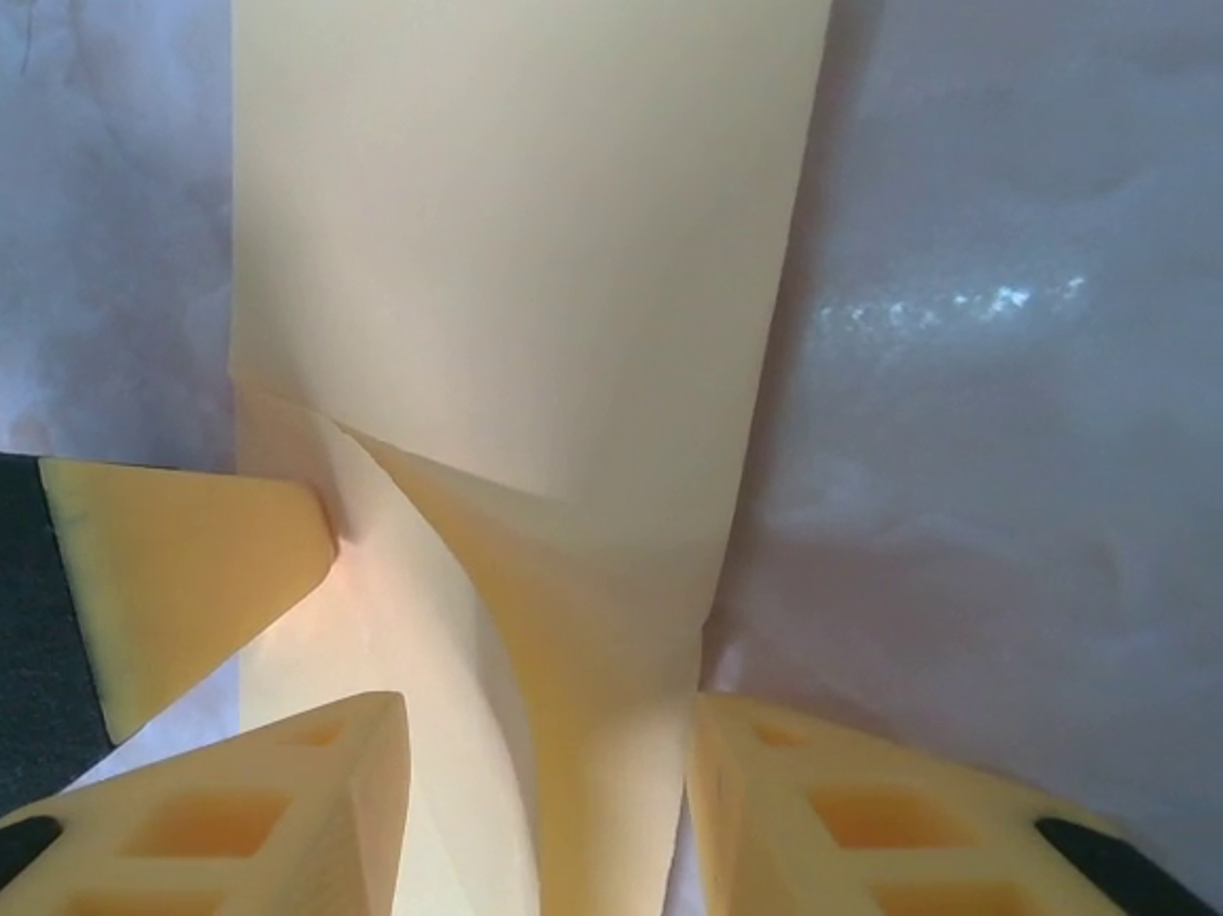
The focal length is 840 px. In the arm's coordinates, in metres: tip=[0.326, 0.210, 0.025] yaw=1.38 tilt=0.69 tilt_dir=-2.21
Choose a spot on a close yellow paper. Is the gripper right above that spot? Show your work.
Close yellow paper: at (524, 115)
Spot straight below the gripper: (604, 691)
Error right in the picture ≈ -0.009 m
Error up in the picture ≈ 0.068 m
Picture right, in the arm's axes = (cos(yaw), sin(yaw)) = (cos(1.38), sin(1.38)) = (0.190, 0.982)
Picture up, in the arm's axes = (-sin(yaw), cos(yaw)) = (-0.982, 0.190)
Move = error right * picture right + error up * picture up = -0.009 * (0.190, 0.982) + 0.068 * (-0.982, 0.190) = (-0.068, 0.004) m
Target = tip + move = (0.326, 0.210) + (-0.068, 0.004) = (0.258, 0.214) m
Distance to move = sqrt((-0.068)^2 + 0.004^2) = 0.068 m
Lined up (within 0.02 m)? 0.068 >= 0.02, so no
